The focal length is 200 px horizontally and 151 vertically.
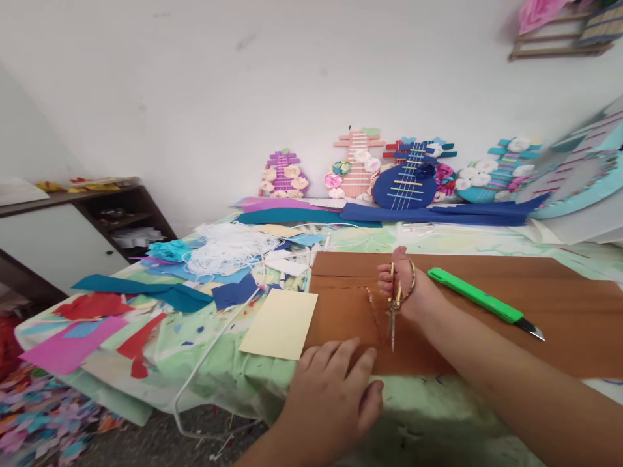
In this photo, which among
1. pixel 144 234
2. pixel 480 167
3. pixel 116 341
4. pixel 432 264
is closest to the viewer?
pixel 116 341

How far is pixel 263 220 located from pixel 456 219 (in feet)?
2.019

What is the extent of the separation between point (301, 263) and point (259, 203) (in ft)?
1.519

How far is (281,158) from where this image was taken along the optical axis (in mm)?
897

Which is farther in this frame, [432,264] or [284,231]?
[284,231]

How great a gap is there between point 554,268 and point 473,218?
0.254 metres

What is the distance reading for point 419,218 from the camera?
61.6 cm

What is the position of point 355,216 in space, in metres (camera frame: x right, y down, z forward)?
(0.141, -0.071, 0.648)

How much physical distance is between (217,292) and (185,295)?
0.164 ft

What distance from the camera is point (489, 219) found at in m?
0.564

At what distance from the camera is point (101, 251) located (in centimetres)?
121.6

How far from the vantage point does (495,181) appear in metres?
0.704

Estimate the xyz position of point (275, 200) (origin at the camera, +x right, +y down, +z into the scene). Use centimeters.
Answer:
(-13.6, -16.5, 79.8)

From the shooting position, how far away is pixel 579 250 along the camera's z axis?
1.356ft

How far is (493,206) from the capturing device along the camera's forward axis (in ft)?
2.004

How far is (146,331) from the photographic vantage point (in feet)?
1.063

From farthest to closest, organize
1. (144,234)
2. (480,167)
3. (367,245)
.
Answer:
1. (144,234)
2. (480,167)
3. (367,245)

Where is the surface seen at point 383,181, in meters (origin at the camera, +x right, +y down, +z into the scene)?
(0.249, -0.236, 0.685)

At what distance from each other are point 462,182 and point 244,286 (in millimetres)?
870

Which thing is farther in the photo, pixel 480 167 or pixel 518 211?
pixel 480 167

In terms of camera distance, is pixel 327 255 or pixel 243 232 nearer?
pixel 327 255

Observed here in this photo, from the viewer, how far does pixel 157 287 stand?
0.405 m

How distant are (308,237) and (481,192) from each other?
0.713m
